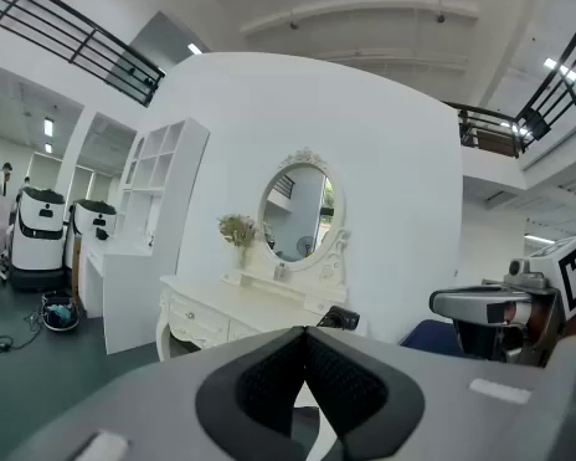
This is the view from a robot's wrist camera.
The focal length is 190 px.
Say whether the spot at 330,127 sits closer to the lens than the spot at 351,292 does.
no

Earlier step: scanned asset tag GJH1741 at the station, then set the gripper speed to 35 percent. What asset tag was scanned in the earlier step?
Asset tag GJH1741

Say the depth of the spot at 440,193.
79.1 centimetres

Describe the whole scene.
A cream dressing table with an ornate mirror stands against a tall white wall in a large indoor space with a dark green floor. White shelves and black-and-white machines are on the left, and more equipment is on the right. Dark gripper fingers reach in from the bottom, and black railings run along an upper level.

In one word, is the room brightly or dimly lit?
Brightly

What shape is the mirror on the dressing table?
The mirror is oval.

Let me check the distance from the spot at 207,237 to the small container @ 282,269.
70.0 centimetres

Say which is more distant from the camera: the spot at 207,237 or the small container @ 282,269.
the spot at 207,237

